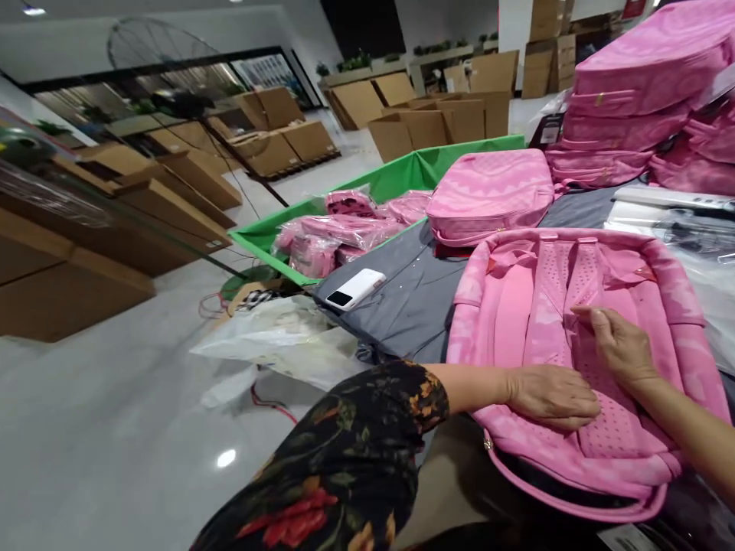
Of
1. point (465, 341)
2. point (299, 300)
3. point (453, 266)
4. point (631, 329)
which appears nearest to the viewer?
point (631, 329)

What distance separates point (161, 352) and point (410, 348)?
95.30 inches

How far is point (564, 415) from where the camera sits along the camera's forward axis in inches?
8.73

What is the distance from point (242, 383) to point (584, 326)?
5.419ft

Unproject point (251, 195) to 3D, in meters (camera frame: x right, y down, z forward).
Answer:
(-1.722, -1.681, 4.543)

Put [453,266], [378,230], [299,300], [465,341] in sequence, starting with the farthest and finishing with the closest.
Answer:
[378,230] → [299,300] → [453,266] → [465,341]

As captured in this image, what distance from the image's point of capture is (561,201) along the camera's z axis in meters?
0.61

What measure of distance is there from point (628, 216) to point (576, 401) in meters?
0.67

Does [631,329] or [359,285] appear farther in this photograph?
[359,285]

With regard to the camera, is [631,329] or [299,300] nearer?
[631,329]

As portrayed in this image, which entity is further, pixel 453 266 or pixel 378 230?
pixel 378 230

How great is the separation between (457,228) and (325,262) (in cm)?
77.0

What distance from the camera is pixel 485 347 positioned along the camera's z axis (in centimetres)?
34.7

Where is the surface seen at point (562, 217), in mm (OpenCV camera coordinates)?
(552, -226, 569)

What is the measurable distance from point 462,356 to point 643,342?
23.7 cm

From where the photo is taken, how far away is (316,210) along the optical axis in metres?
1.93

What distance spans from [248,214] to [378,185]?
2196 millimetres

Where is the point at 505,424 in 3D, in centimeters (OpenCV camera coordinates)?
(16.0, 23.8, 25.1)

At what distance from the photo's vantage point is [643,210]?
0.46m

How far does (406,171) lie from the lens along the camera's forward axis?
213.3 cm

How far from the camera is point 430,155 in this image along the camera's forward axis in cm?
196.7

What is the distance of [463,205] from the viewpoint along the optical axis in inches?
25.00

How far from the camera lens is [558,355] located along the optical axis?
0.29 m
